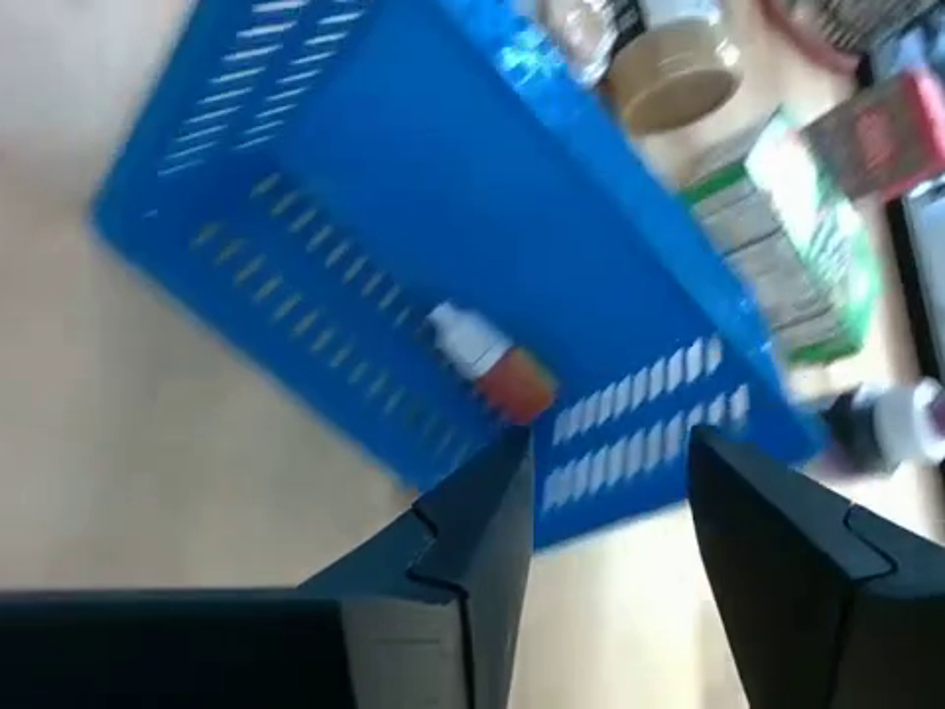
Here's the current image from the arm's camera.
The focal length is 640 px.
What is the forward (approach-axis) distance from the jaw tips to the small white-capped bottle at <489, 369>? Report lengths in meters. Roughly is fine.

0.10 m

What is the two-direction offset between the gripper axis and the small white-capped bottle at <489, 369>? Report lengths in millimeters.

left by 35 mm; down by 23 mm

